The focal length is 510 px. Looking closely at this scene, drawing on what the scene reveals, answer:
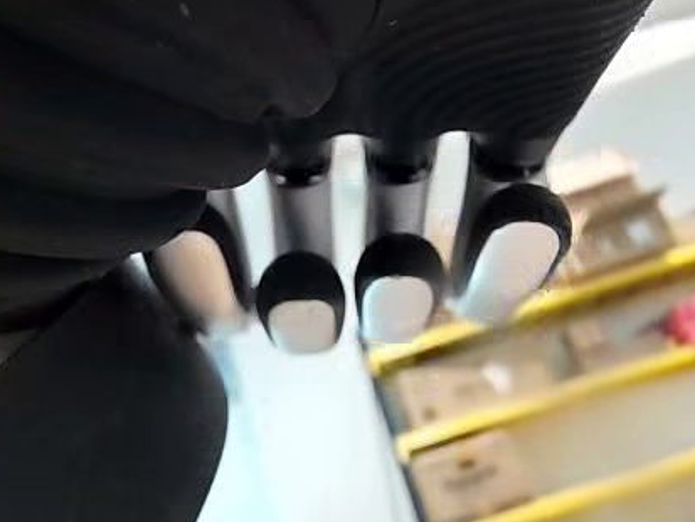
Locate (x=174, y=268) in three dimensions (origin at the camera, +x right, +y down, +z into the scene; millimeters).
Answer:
(-34, 2, 100)

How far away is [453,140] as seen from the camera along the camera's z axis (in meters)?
0.129

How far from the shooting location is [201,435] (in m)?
0.091

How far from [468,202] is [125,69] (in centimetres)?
7.7

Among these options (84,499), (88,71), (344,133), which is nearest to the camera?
(88,71)

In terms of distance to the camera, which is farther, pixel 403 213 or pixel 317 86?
pixel 403 213

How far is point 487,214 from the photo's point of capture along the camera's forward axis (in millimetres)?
107

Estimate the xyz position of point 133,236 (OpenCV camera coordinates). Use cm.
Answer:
(-2.8, -0.3, 6.7)

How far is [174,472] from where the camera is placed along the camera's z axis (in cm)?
8.3

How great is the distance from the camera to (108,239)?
0.064 metres

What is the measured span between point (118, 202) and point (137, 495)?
4.8 cm

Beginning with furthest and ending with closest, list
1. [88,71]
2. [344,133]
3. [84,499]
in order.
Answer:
[344,133] > [84,499] > [88,71]

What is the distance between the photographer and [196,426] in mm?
90

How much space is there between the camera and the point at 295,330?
0.113 m

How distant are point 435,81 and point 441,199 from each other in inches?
1.76

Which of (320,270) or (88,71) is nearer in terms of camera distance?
(88,71)

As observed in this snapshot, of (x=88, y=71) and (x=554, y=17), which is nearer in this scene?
(x=88, y=71)

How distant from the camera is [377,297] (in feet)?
0.378

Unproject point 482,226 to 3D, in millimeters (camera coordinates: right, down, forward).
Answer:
(27, -7, 107)

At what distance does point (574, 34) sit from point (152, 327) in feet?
0.267

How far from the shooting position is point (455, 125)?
0.093 meters

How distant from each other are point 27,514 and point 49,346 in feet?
0.083

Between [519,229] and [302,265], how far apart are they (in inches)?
1.76
